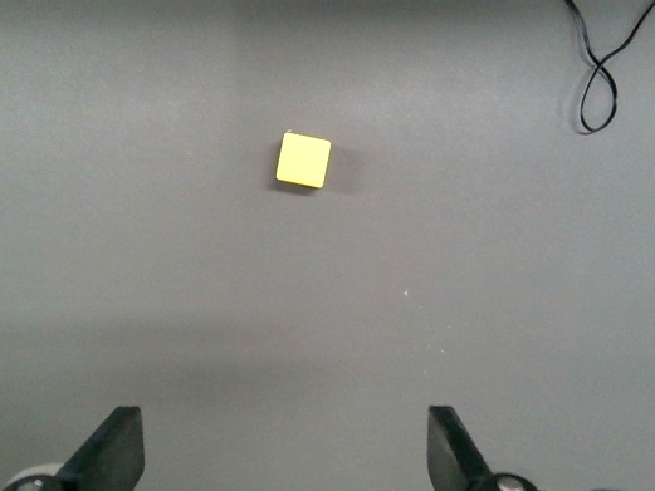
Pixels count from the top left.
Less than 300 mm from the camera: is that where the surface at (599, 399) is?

no

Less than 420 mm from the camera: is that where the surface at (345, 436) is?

no

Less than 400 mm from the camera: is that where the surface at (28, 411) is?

no

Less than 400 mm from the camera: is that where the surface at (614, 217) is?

no

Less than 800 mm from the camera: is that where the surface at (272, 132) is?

yes

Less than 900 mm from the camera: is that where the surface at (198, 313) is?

yes

